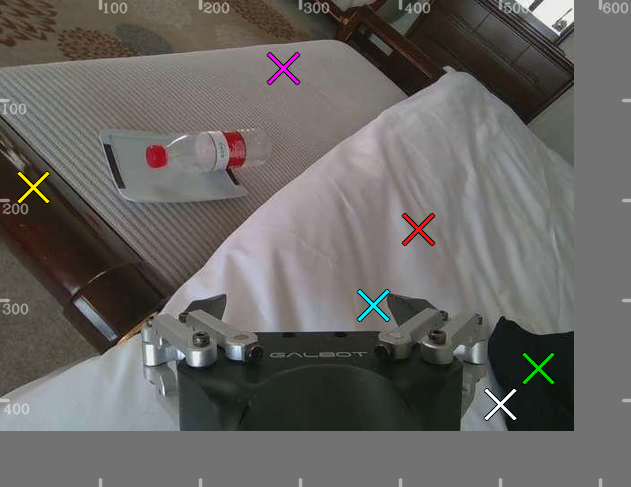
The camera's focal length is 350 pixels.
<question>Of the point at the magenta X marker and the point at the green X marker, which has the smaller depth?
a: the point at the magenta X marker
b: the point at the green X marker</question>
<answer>b</answer>
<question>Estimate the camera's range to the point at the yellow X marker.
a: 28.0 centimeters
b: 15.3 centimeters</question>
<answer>a</answer>
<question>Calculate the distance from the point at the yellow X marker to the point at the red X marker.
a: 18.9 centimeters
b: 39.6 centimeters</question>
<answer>b</answer>
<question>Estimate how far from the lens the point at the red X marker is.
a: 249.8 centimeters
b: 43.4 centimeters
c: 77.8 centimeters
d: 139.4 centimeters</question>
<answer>b</answer>
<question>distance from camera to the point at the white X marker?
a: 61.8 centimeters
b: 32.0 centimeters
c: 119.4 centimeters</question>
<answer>b</answer>
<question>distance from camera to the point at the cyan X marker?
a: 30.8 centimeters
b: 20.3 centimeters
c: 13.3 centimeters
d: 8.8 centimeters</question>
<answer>a</answer>
